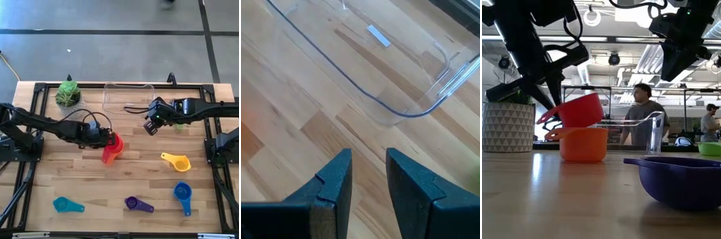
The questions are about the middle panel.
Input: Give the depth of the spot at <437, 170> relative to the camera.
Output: About 11.1 inches.
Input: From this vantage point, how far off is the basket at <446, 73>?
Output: About 12.2 inches.
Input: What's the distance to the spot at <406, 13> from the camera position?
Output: About 12.8 inches.
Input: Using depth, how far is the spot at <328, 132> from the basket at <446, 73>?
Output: About 7.3 inches.
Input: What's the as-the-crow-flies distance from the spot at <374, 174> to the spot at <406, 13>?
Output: About 9.5 inches.
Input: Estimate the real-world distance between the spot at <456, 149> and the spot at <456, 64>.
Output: About 4.8 inches.
